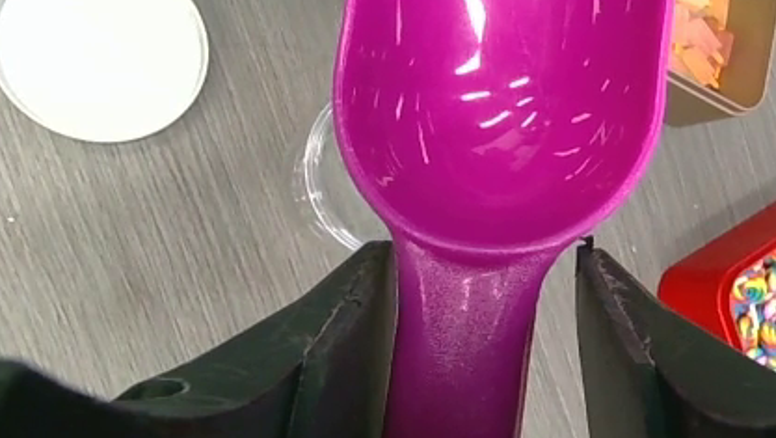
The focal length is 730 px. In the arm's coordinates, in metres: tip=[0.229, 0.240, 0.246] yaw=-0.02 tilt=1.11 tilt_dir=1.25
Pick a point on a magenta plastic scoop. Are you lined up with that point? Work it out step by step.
Magenta plastic scoop: at (503, 60)
Going straight down, the gripper lands at: (240, 276)
Offset right in the image ≈ -0.002 m
Offset up in the image ≈ 0.041 m
Image right, in the arm's axes = (cos(yaw), sin(yaw)) = (cos(-0.02), sin(-0.02)) = (1.000, -0.020)
Image up, in the arm's axes = (-sin(yaw), cos(yaw)) = (0.020, 1.000)
Move = offset right * image right + offset up * image up = -0.002 * (1.000, -0.020) + 0.041 * (0.020, 1.000) = (-0.001, 0.041) m
Goal = tip + move = (0.229, 0.240) + (-0.001, 0.041) = (0.228, 0.281) m
Distance to move = sqrt((-0.001)^2 + 0.041^2) = 0.041 m
Lined up (within 0.02 m)? 0.041 >= 0.02, so no
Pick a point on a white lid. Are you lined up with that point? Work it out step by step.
White lid: at (97, 38)
Going straight down, the gripper lands at: (240, 276)
Offset right in the image ≈ -0.069 m
Offset up in the image ≈ 0.102 m
Image right, in the arm's axes = (cos(yaw), sin(yaw)) = (cos(-0.02), sin(-0.02)) = (1.000, -0.020)
Image up, in the arm's axes = (-sin(yaw), cos(yaw)) = (0.020, 1.000)
Move = offset right * image right + offset up * image up = -0.069 * (1.000, -0.020) + 0.102 * (0.020, 1.000) = (-0.067, 0.103) m
Goal = tip + move = (0.229, 0.240) + (-0.067, 0.103) = (0.162, 0.343) m
Distance to move = sqrt((-0.067)^2 + 0.103^2) = 0.123 m
Lined up (within 0.02 m)? 0.123 >= 0.02, so no
